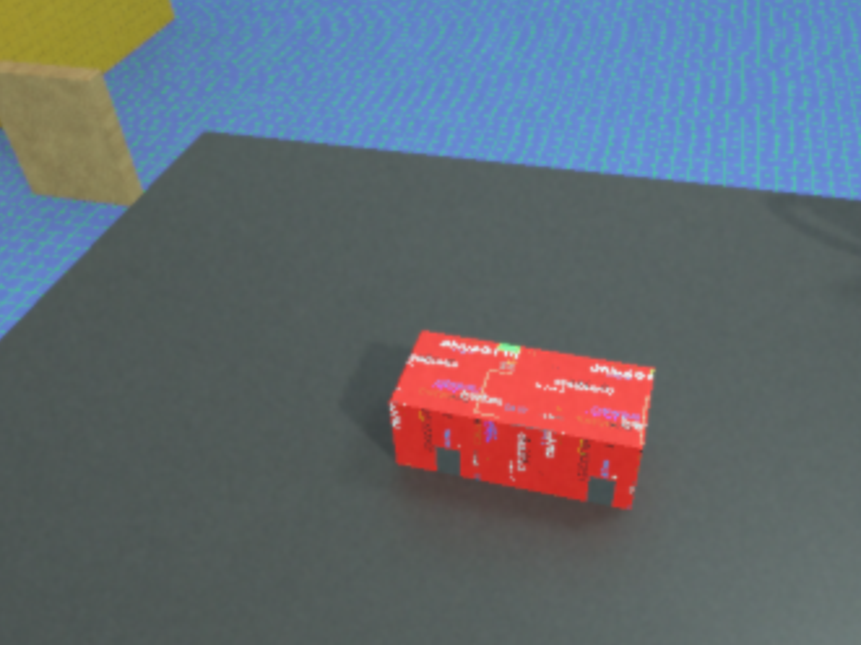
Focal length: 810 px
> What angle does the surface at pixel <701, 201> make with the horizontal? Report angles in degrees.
0°
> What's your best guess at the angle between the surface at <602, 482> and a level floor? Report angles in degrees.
90°
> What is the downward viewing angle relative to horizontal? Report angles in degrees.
41°
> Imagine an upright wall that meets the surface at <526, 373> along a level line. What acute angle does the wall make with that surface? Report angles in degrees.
90°
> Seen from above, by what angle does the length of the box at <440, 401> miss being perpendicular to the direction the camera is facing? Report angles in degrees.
17°
